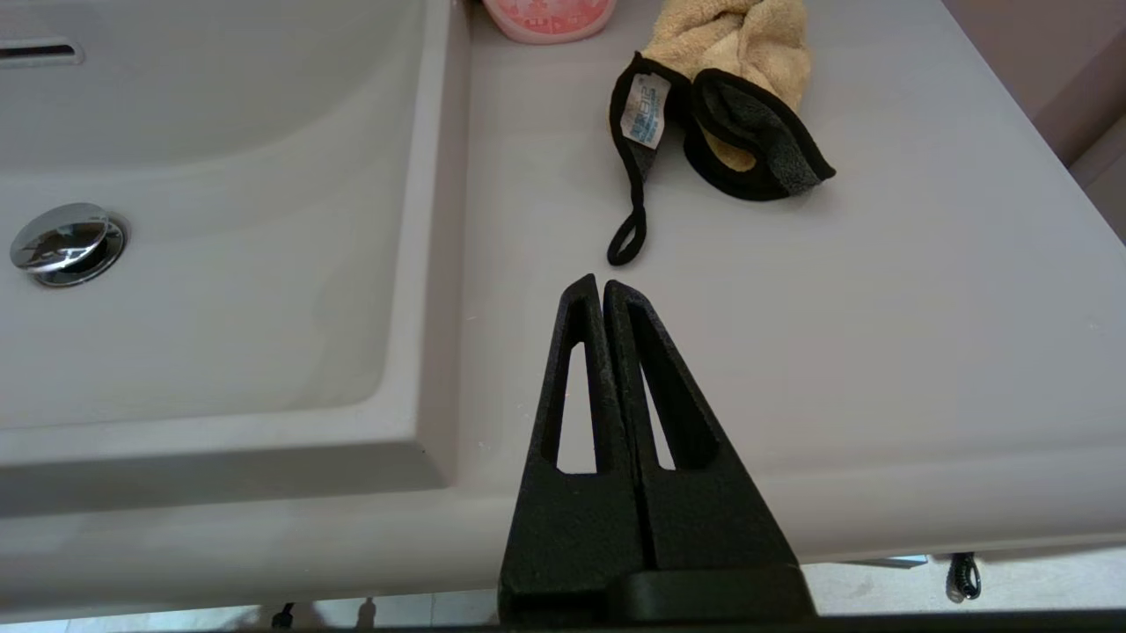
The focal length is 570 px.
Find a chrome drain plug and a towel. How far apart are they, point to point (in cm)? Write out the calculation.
Chrome drain plug: pixel (68, 244), depth ≈ 39.8 cm
Towel: pixel (717, 76), depth ≈ 29.8 cm
Gap in the image plane ≈ 43.9 cm
Depth gap = 39.8 - 29.8 = 10.0 cm
Distance = √(gap in the image plane² + depth gap²) = √(43.9² + 10.0²) = 45.0 cm
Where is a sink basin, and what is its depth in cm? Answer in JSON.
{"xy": [232, 374], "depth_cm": 32.3}
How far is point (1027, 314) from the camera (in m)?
0.296
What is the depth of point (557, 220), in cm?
34.1
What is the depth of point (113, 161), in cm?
45.1
